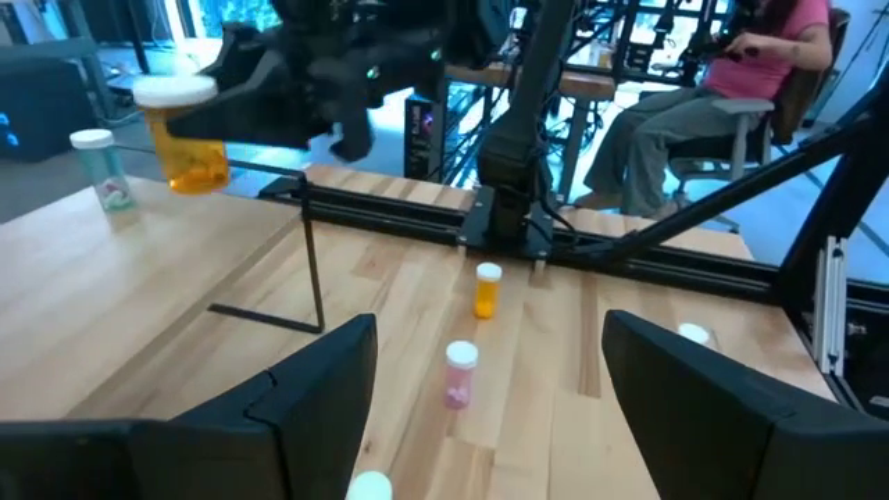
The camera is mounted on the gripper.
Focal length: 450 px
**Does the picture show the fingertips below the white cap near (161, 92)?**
yes

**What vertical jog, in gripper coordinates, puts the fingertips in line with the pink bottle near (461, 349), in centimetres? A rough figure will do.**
15 cm down

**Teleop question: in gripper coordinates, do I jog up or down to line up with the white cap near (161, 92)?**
up

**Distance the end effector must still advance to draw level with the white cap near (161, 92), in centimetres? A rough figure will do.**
18 cm

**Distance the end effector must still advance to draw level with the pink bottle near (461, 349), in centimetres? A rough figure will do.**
24 cm

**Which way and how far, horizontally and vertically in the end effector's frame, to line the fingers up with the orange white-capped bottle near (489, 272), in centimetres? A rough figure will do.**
3 cm to the right; 13 cm down

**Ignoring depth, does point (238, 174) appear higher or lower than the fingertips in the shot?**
higher

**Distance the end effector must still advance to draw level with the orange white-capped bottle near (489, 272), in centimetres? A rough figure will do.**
36 cm

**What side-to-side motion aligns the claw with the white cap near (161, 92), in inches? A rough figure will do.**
7 in to the left

